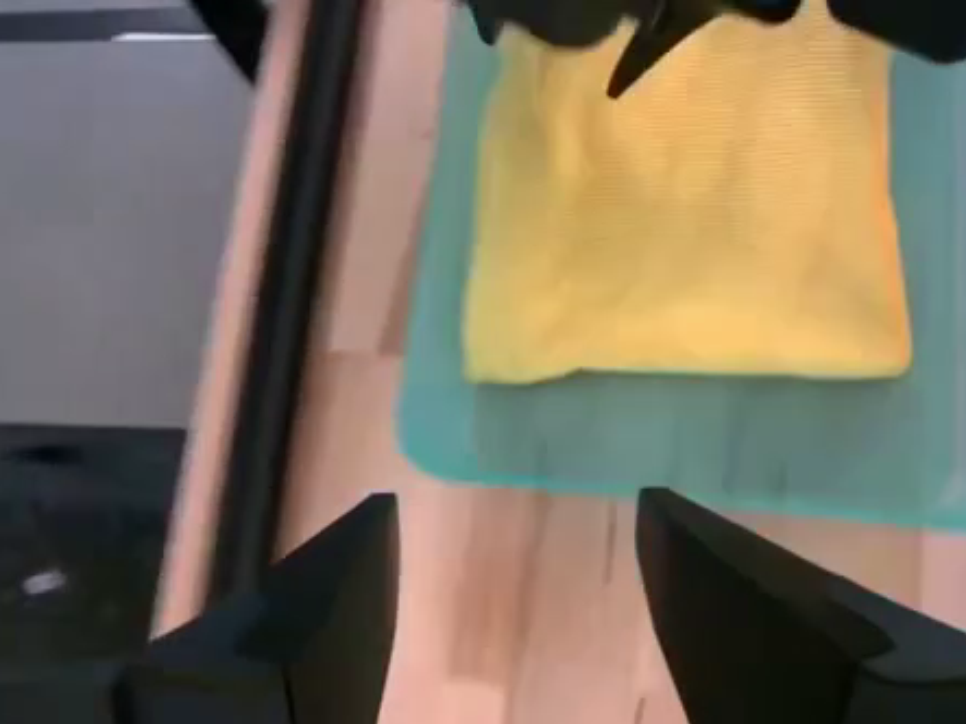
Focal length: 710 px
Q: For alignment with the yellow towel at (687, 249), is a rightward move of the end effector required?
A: Yes.
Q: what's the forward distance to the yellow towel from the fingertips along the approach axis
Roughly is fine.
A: 17 cm.
